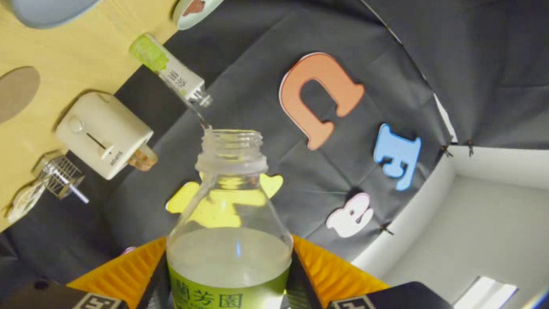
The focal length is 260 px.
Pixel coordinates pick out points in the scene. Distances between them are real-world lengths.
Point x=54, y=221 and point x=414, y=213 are one hundred sixty-four centimetres apart.
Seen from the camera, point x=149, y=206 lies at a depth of seventy-four centimetres.
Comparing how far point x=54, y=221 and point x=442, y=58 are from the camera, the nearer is point x=54, y=221.
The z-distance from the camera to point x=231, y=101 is seventy-three centimetres.
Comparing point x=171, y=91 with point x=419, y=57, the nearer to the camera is point x=171, y=91.
